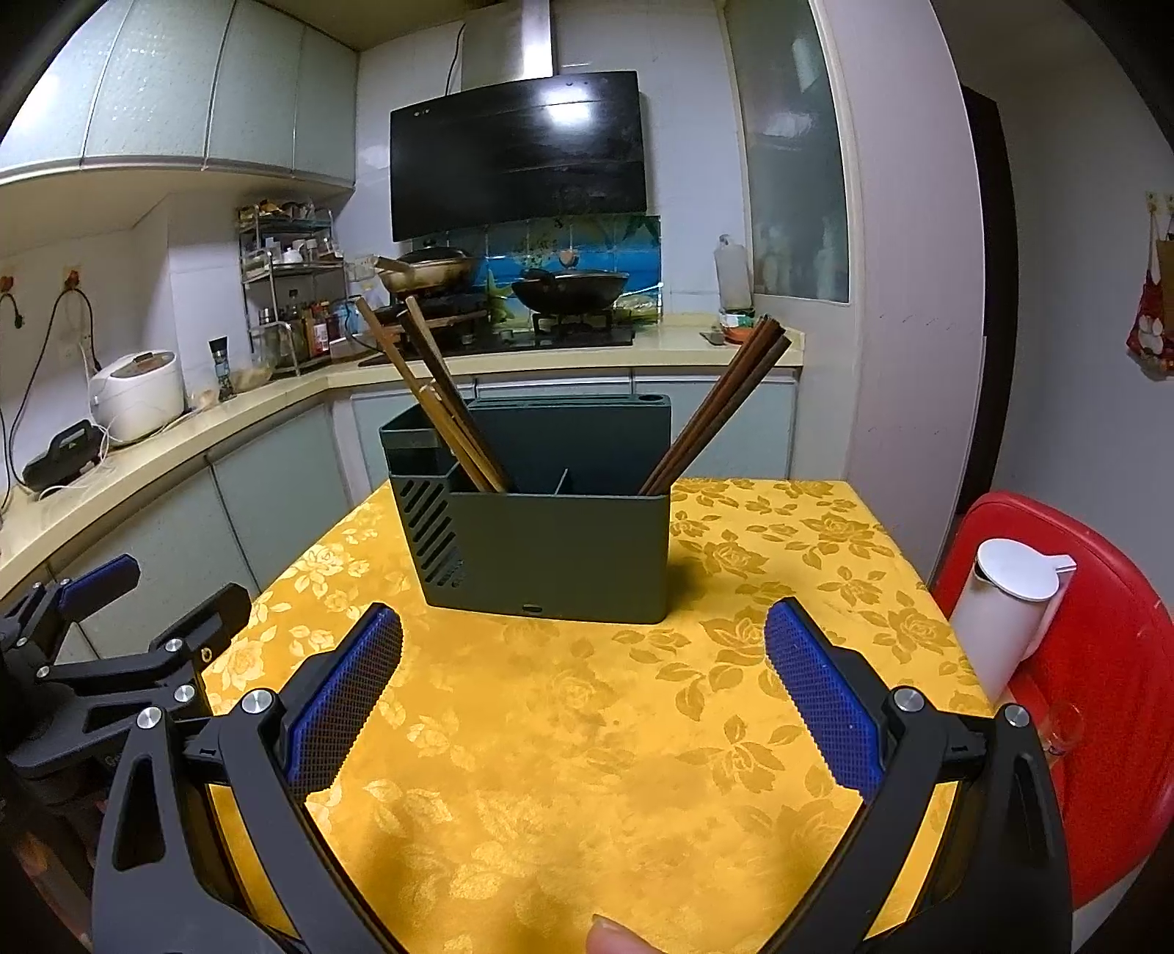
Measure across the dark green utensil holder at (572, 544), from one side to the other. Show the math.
Real span ≈ 17.1 cm
Opposite edges: (525, 398), (525, 615)
Span in the image = 615 − 398 = 217 px
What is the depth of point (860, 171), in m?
0.505
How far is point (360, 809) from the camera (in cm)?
18.9
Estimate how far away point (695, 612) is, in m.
0.346
